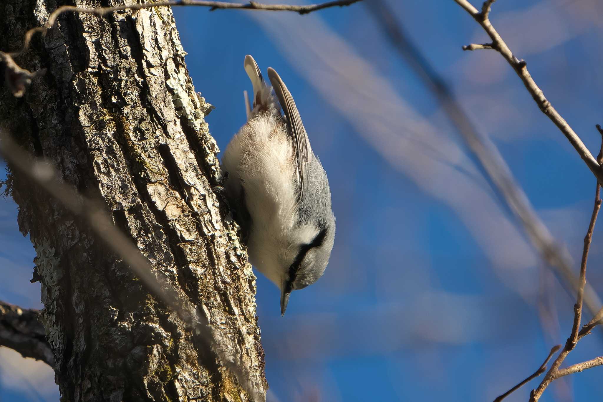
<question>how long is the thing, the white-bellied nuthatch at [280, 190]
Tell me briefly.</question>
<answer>Lengthwise, the white-bellied nuthatch at [280, 190] comes in at around 0.125 m.</answer>
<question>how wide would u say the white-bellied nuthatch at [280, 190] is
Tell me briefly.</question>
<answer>The white-bellied nuthatch at [280, 190] is approximately 0.048 m in width.</answer>
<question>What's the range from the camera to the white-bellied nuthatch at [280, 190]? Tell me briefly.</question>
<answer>The white-bellied nuthatch at [280, 190] is at a depth of 0.348 m.</answer>
